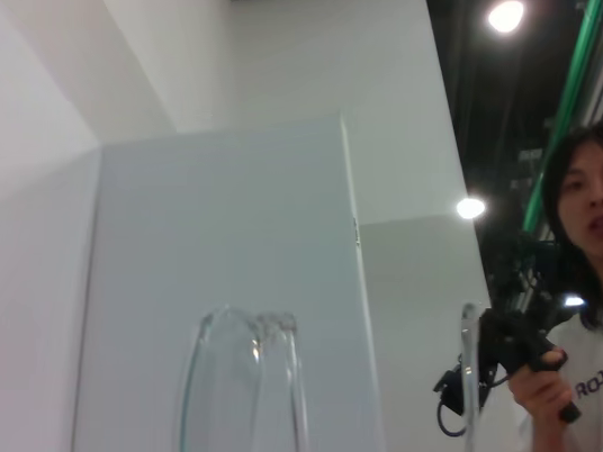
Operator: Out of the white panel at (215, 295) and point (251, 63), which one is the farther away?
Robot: point (251, 63)
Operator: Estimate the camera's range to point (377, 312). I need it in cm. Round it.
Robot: roughly 188 centimetres
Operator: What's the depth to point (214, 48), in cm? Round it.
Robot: roughly 214 centimetres
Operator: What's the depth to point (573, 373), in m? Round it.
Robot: roughly 1.14 metres
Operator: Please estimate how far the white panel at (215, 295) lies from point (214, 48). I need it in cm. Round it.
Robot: roughly 138 centimetres
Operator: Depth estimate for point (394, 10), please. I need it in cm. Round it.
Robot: roughly 248 centimetres
